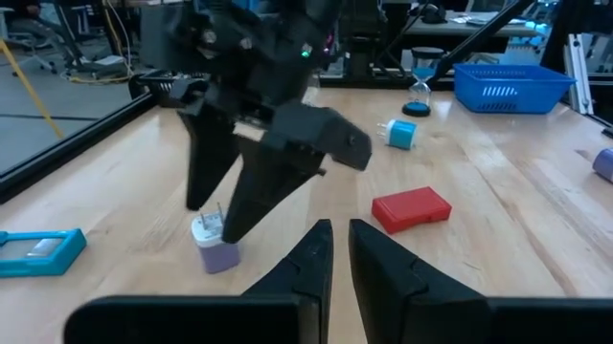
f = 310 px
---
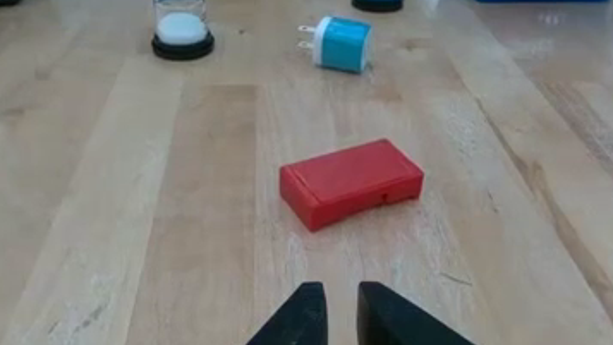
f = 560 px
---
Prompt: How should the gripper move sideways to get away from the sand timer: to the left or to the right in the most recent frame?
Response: right

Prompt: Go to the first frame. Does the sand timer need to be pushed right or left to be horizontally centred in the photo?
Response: left

